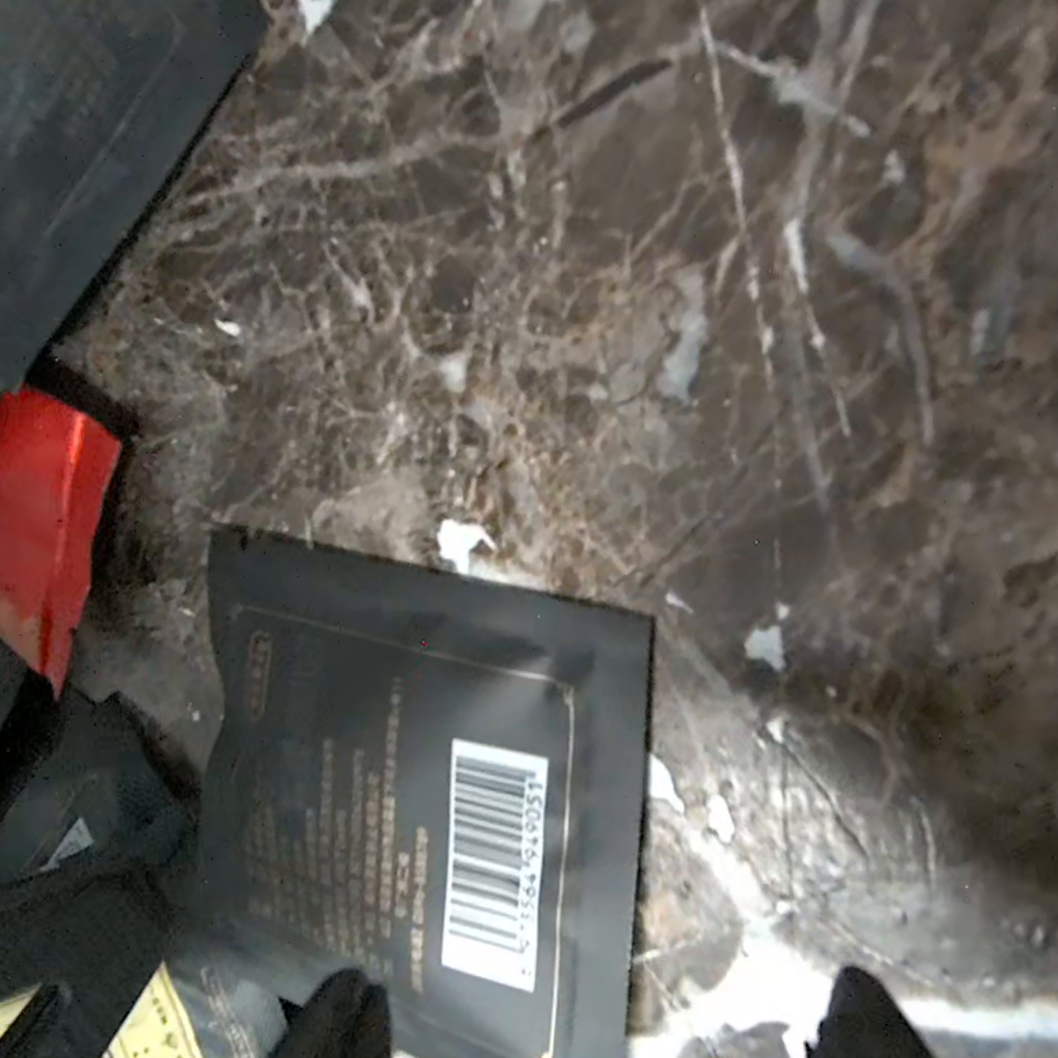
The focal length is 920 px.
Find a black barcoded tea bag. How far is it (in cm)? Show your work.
Pixel: (422, 801)
Edges: (400, 1043), (434, 572)
Size in the image = sqrt((434 - 400)^2 + (1043 - 572)^2) = 472 px
Real size: about 8.3 cm
Distance = focal length * real size / size in the image = 920 * 8.3 / 472 = 16.2 cm
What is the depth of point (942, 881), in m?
0.113
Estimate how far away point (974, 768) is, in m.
0.109
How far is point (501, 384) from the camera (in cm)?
13.4
